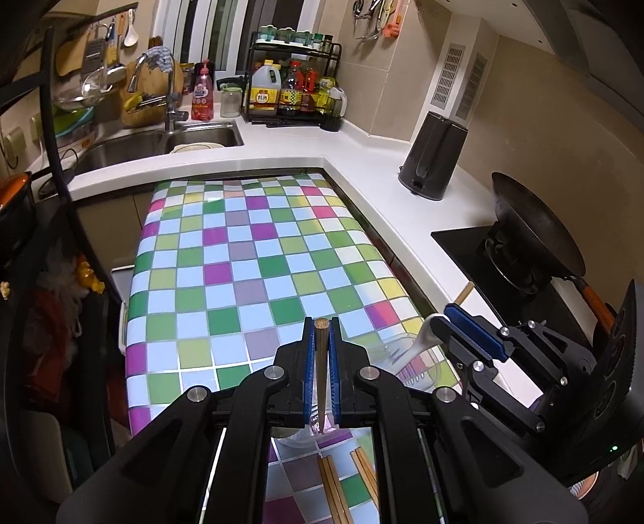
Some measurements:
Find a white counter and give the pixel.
(362, 161)
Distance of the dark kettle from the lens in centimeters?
57.5
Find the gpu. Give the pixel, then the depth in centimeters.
can't see any gpu
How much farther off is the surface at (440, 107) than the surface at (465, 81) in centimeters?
12.3
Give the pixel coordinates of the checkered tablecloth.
(242, 262)
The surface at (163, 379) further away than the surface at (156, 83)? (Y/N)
N
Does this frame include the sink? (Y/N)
Y
